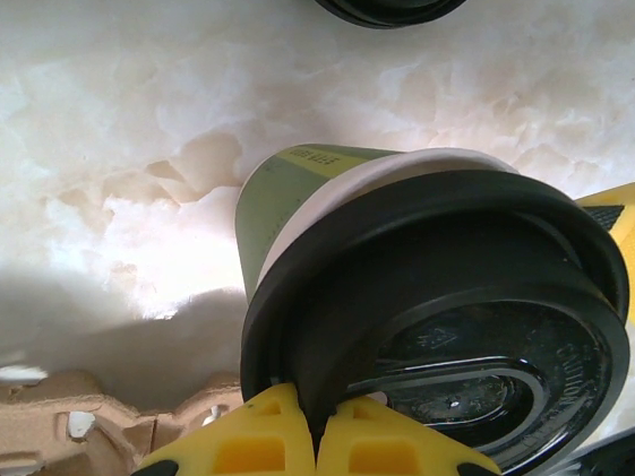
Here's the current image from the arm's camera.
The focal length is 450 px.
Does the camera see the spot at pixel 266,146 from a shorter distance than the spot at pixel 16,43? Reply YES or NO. NO
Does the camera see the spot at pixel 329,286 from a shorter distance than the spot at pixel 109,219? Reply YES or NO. YES
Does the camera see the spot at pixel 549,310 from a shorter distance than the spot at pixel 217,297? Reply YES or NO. YES
